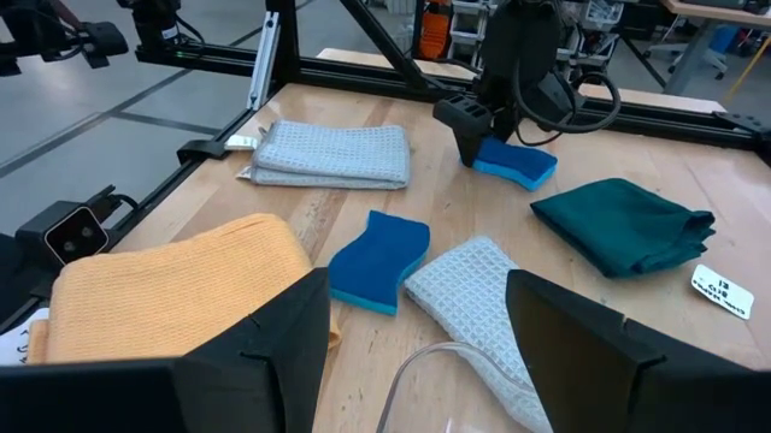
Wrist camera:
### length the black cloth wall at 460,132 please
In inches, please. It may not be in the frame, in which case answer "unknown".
unknown

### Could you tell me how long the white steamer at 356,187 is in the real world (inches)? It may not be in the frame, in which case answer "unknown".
unknown

